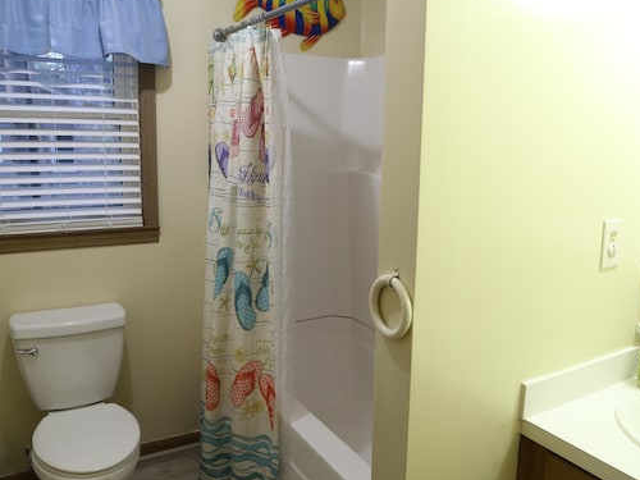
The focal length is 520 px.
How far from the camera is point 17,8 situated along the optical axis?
1.97 meters

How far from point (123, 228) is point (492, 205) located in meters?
1.78

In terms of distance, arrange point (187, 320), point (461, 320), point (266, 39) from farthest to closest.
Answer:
1. point (187, 320)
2. point (266, 39)
3. point (461, 320)

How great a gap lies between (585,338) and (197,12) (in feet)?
6.72

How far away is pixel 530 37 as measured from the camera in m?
1.06

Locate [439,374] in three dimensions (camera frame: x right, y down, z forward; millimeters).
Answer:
(248, 278, 1062)

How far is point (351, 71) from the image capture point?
268cm

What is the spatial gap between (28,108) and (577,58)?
2.03 meters

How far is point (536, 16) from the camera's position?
1056 mm

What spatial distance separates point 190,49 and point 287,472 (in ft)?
6.14

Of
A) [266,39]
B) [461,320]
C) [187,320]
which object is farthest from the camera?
[187,320]

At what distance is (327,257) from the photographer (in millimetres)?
2773

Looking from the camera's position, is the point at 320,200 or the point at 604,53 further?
the point at 320,200

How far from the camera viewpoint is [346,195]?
275 cm

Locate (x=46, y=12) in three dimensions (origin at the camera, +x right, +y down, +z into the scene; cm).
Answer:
(-105, -88, 202)

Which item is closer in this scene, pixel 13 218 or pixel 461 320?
pixel 461 320

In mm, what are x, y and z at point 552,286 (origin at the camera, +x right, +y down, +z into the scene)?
(557, 110, 1220)

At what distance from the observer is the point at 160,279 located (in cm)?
247

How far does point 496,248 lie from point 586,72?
48 cm

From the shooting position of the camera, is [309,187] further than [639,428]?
Yes

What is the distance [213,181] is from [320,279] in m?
0.87

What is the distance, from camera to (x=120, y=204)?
2365 millimetres

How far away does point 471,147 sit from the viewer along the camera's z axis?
1.01m
